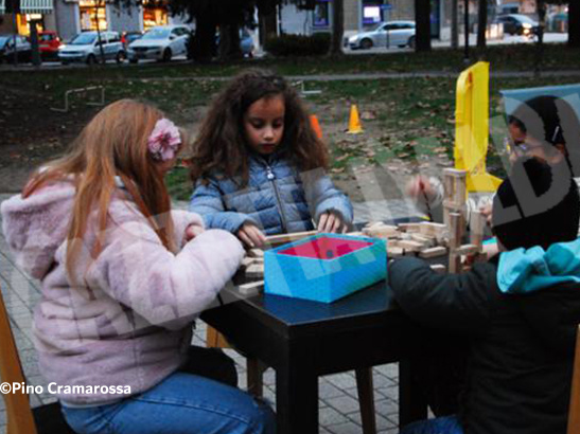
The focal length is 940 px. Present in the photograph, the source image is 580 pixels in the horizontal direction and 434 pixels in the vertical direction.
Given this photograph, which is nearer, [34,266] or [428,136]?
[34,266]

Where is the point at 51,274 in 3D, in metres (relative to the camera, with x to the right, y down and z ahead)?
(-0.66, 0.16, 2.61)

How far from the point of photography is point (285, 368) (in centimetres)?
245

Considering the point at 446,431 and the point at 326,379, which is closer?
the point at 446,431

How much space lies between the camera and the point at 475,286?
2.42 metres

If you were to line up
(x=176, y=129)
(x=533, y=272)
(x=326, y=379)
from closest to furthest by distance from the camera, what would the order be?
1. (x=533, y=272)
2. (x=176, y=129)
3. (x=326, y=379)

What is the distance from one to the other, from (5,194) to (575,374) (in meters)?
9.08

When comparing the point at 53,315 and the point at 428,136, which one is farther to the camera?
the point at 428,136

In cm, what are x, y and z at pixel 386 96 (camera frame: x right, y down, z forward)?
(174, -217, 1695)

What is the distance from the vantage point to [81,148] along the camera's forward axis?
2659mm

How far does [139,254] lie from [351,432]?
1.97 m

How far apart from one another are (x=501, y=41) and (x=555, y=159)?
4817 cm

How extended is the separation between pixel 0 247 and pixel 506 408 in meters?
6.08

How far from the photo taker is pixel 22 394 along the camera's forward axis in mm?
2556

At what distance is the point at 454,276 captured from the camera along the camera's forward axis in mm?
2471

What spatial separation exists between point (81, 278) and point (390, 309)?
84 centimetres

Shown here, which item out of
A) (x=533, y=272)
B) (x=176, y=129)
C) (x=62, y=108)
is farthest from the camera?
(x=62, y=108)

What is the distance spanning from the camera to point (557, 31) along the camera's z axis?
199ft

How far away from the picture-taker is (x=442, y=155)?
11.4 m

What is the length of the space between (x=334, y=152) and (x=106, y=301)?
9.44m

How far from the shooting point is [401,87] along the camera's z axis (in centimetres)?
1839

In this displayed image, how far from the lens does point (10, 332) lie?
2.50 meters

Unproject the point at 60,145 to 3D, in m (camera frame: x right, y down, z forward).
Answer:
(-3.15, -0.98, 13.04)
